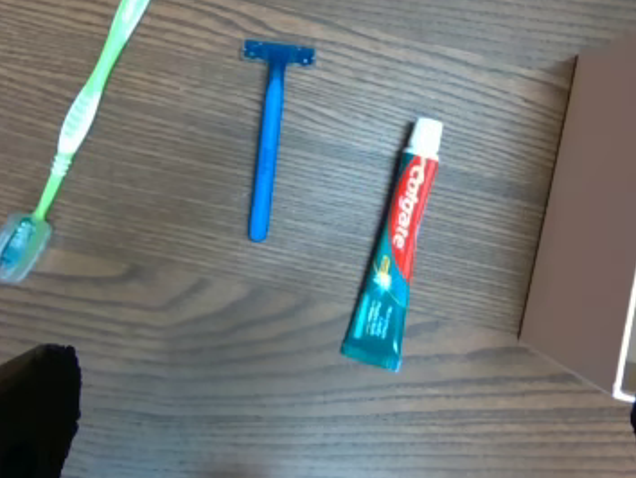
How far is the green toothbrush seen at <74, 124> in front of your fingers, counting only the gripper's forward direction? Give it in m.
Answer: approximately 0.227 metres
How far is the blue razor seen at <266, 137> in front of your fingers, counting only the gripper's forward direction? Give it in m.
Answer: approximately 0.232 metres
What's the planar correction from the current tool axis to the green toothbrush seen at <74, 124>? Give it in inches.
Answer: left: 6.0 inches / down: 1.8 inches
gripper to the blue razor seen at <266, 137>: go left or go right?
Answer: left
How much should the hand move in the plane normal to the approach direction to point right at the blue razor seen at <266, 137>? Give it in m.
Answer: left: 0.049 metres / down: 0.054 metres
